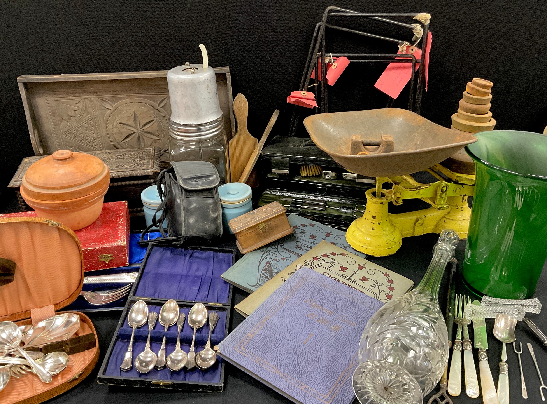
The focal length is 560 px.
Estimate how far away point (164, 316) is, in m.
0.832
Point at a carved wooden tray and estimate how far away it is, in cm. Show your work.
Position in the image: (105, 110)
Edge pixels: (25, 113), (230, 105)
Span in the image = √((230 − 25)² + (113 − 105)²) = 205 px
True span ≈ 41.8 cm
Depth = focal length × true span ÷ span in the image = 560 × 41.8 ÷ 205 = 114.2 cm
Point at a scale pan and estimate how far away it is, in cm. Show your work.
Position in the image: (371, 128)
Edge pixels: (309, 133), (475, 141)
Span in the image = √((475 − 309)² + (141 − 133)²) = 166 px
True span ≈ 27.8 cm
Depth = focal length × true span ÷ span in the image = 560 × 27.8 ÷ 166 = 93.8 cm
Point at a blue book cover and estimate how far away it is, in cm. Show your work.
Position in the image: (283, 253)
Edge pixels: (225, 280), (340, 230)
Span in the image = √((340 − 225)² + (280 − 230)²) = 125 px
True span ≈ 21.6 cm
Depth = focal length × true span ÷ span in the image = 560 × 21.6 ÷ 125 = 96.8 cm
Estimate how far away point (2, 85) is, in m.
1.132
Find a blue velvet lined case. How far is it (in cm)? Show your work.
Position in the image: (186, 289)
Edge pixels: (144, 386), (204, 247)
Span in the image = √((204 − 144)² + (386 − 247)²) = 151 px
True span ≈ 23.9 cm
Depth = focal length × true span ÷ span in the image = 560 × 23.9 ÷ 151 = 88.6 cm
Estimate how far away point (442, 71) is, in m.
1.129
